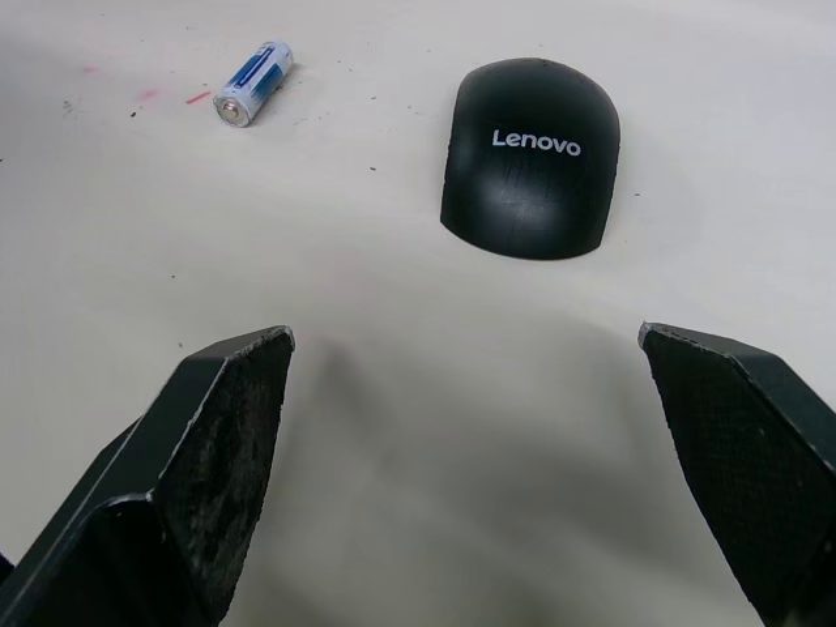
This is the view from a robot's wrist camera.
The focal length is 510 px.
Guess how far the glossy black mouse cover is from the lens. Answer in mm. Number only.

142

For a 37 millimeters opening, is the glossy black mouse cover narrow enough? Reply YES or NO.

NO

